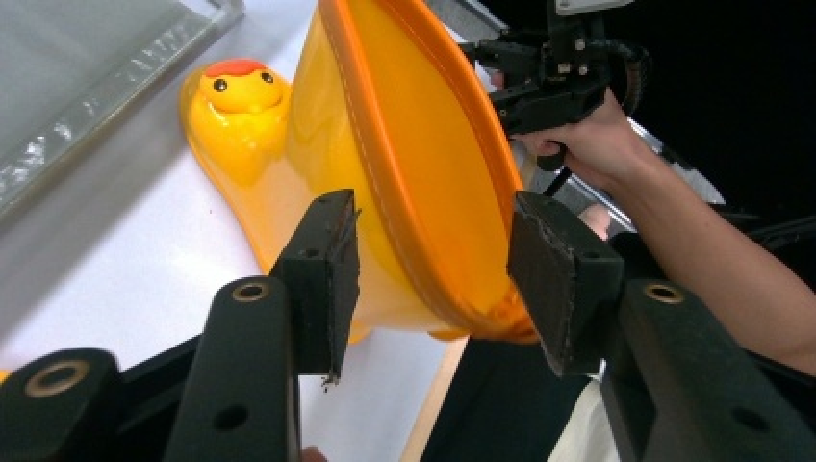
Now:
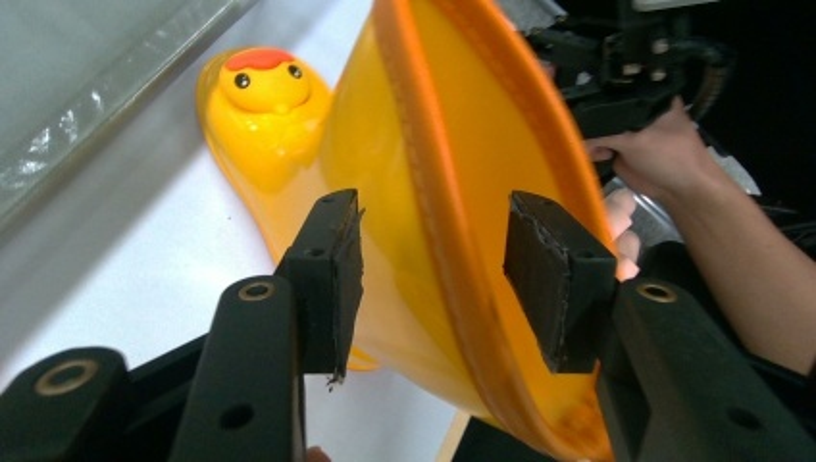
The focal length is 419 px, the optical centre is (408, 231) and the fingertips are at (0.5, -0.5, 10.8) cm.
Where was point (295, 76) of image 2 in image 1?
[267, 81]
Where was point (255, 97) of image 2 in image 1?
[231, 98]
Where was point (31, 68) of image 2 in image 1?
[29, 81]
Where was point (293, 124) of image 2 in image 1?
[266, 121]
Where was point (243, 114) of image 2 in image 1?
[220, 114]
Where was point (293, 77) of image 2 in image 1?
[266, 82]
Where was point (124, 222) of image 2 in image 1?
[113, 215]
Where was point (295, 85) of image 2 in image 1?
[268, 88]
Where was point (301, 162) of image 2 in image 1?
[271, 155]
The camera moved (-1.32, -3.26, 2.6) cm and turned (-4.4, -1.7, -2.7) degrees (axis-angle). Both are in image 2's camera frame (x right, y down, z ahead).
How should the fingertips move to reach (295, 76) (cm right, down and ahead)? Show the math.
Same point in image 1: (267, 81)
Lens distortion: small
Corrected for the turn = (267, 81) rotated by (4.4, 1.7, 2.7) degrees = (285, 39)
Parallax in y = 39 - 76 = -37 px
Pixels from centre = 39 - 231 = -192 px
Depth = (focal length * move down - pixels from centre * move ahead) / parallax = (419 * (-3.26) - (-192) * 2.6) / (-37) = (-1365.94 - (-499.2)) / (-37) = -866.74 / (-37) = 23.4 cm
Right of the camera = (x - centre x) * depth / focal length = (295 - 408) * 23.4 / 419 = -6.3 cm
Down from the camera = (y - centre y) * depth / focal length = (76 - 231) * 23.4 / 419 = -8.7 cm
From the fingertips = (right, down, depth) - fingertips = (-6.3, -8.7, 23.4) - (0.5, -0.5, 10.8) = (-6.8, -8.2, 12.6) cm
Between the fingers? no
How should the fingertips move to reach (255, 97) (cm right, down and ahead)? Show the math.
Same point in image 1: (231, 98)
Lens distortion: small
Corrected for the turn = (231, 98) rotated by (4.4, 1.7, 2.7) degrees = (248, 55)
Parallax in y = 55 - 97 = -42 px
Pixels from centre = 55 - 231 = -176 px
Depth = (focal length * move down - pixels from centre * move ahead) / parallax = (419 * (-3.26) - (-176) * 2.6) / (-42) = (-1365.94 - (-457.6)) / (-42) = -908.34 / (-42) = 21.6 cm
Right of the camera = (x - centre x) * depth / focal length = (255 - 408) * 21.6 / 419 = -7.9 cm
Down from the camera = (y - centre y) * depth / focal length = (97 - 231) * 21.6 / 419 = -6.9 cm
From the fingertips = (right, down, depth) - fingertips = (-7.9, -6.9, 21.6) - (0.5, -0.5, 10.8) = (-8.4, -6.4, 10.8) cm
Between the fingers? no
